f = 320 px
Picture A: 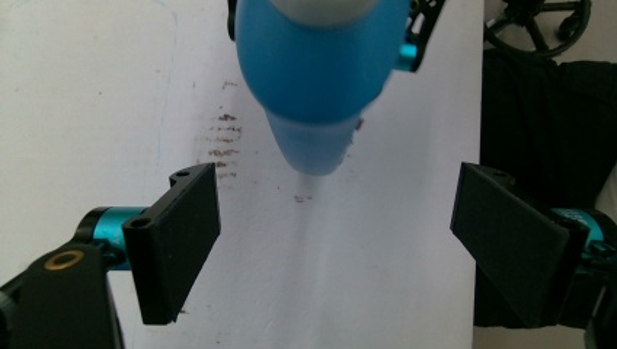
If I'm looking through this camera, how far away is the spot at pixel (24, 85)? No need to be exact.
31 centimeters

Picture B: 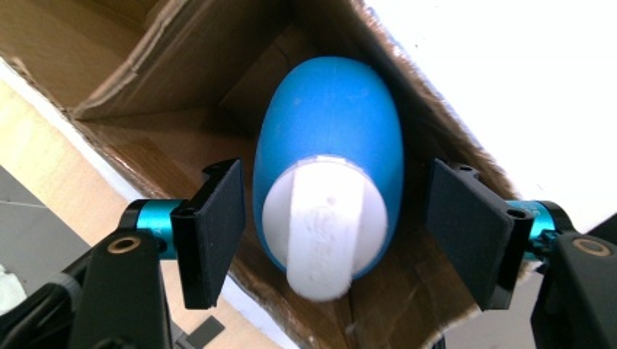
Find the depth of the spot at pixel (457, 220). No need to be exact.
9 centimeters

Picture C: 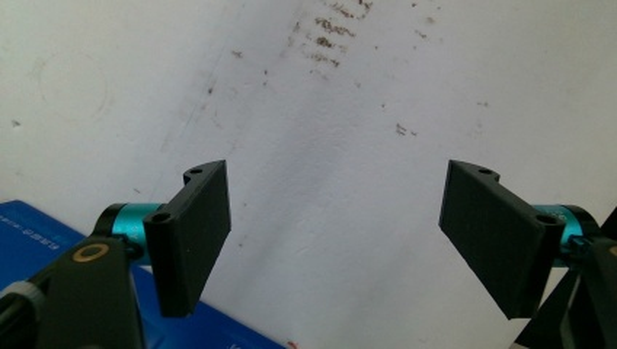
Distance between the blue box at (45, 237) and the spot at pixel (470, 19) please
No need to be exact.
33 centimeters

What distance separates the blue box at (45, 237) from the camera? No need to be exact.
22 centimeters

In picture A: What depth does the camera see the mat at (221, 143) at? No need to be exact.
30 centimeters

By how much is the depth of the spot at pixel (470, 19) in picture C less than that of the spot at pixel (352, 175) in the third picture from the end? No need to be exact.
8 centimeters

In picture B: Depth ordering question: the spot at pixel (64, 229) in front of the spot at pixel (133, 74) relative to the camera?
no

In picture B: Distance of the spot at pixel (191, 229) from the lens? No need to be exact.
7 centimeters

